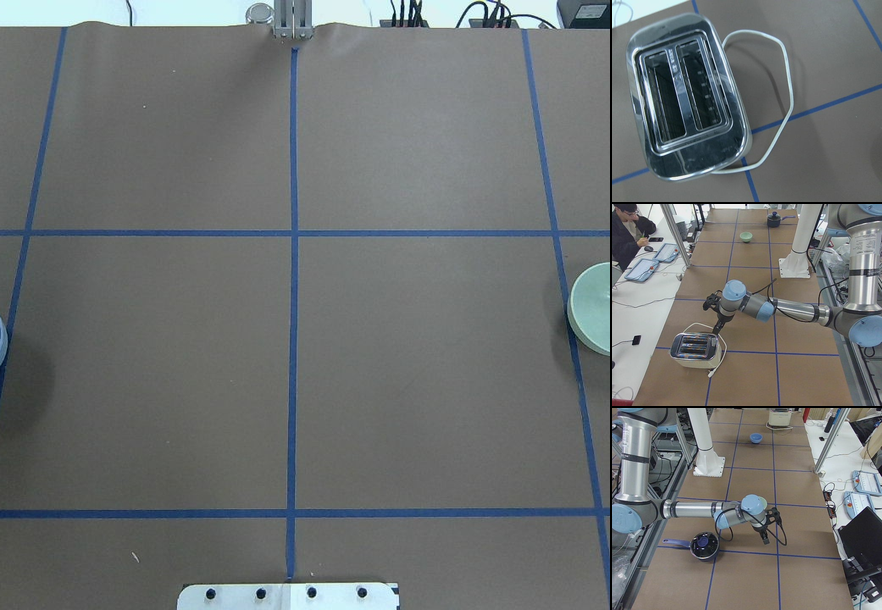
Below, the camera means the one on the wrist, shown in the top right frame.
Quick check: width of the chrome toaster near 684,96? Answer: About 6.4 in
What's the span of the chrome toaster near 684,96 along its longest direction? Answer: About 10.1 in
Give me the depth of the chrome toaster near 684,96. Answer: About 11.6 in
